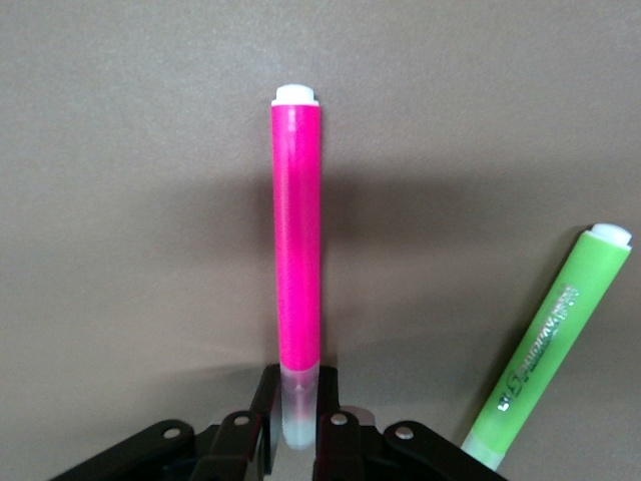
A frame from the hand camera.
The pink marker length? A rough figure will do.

~0.13 m

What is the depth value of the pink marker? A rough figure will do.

~0.12 m

